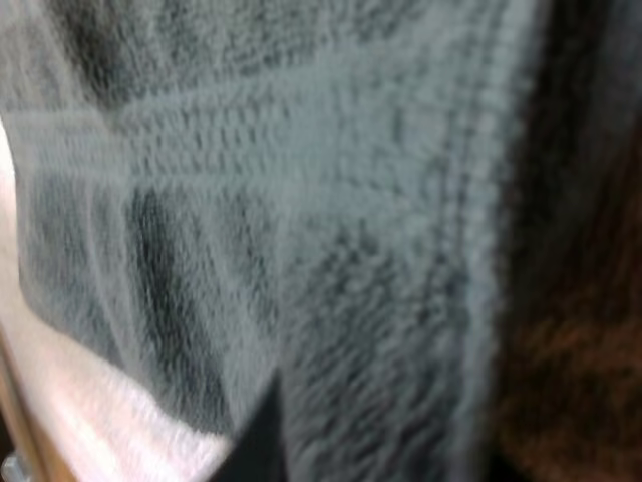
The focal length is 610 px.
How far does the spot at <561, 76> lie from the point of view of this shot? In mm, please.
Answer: About 78 millimetres.
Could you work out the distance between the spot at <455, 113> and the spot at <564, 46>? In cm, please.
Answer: Somewhere around 1.5 centimetres.
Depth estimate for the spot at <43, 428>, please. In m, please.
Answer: Approximately 0.520 metres.
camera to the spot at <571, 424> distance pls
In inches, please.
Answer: It's roughly 3.8 inches from the lens.
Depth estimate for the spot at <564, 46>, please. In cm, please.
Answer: I'd say 7.6 centimetres.
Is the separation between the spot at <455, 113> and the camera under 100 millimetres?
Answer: Yes
